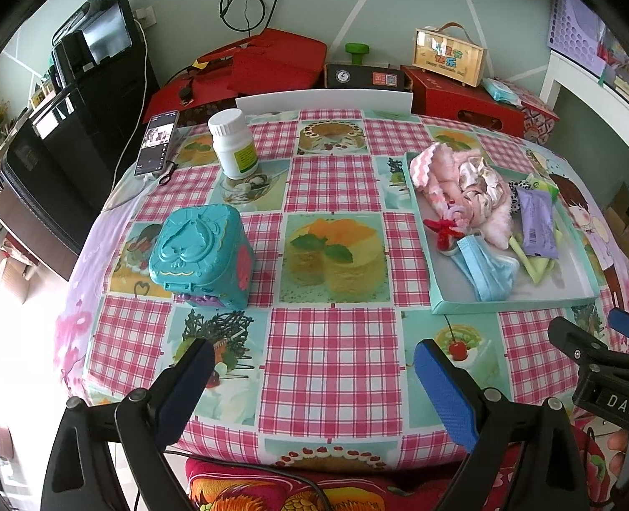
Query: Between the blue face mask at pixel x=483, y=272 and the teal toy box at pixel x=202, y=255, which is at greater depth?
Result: the blue face mask
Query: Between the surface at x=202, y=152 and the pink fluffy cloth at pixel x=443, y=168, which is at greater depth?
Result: the surface at x=202, y=152
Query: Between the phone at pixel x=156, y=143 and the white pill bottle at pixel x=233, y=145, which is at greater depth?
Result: the phone
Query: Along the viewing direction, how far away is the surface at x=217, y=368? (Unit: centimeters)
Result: 21.5 cm
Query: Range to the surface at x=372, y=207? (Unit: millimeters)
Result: 313 mm
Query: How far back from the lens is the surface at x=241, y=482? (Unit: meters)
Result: 0.139 m
